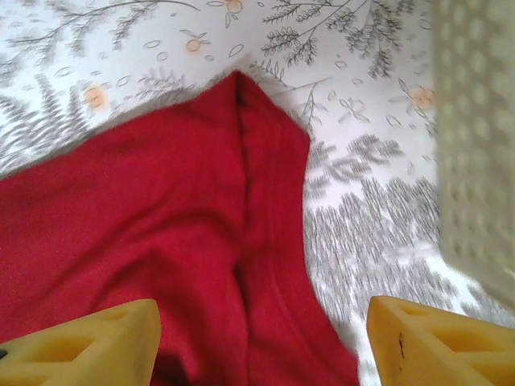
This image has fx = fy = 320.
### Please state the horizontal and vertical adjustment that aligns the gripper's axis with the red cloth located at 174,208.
Left 5.6 cm, down 2.3 cm

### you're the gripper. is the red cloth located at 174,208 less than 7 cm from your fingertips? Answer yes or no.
No

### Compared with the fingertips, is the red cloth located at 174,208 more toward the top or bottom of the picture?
Top

